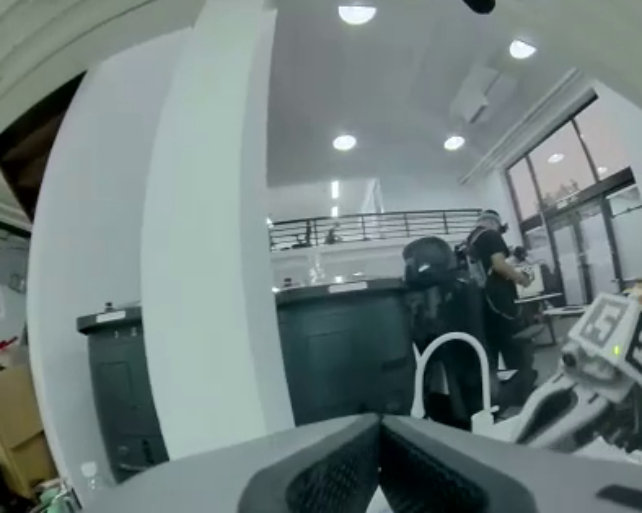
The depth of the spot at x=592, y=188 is 301.9 centimeters.
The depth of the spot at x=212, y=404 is 38.3 centimeters.
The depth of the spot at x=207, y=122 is 51.5 centimeters.
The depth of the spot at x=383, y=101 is 446.4 centimeters.
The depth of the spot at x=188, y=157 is 49.7 centimeters.
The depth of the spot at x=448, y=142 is 542.1 centimeters.
